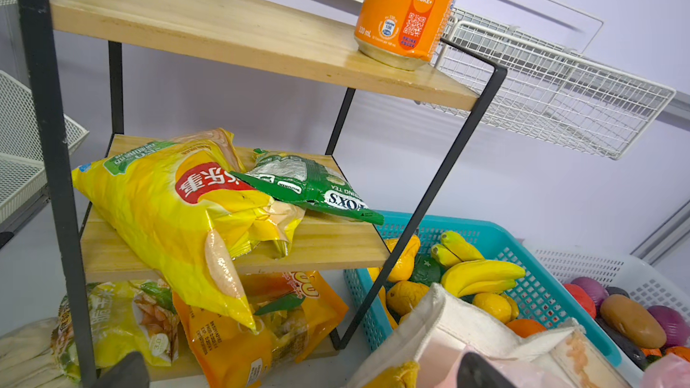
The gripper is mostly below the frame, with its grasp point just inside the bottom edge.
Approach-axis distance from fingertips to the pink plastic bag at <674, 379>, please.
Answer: 6.9 centimeters
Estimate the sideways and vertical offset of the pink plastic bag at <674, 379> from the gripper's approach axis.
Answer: right: 24.1 centimeters and down: 10.7 centimeters
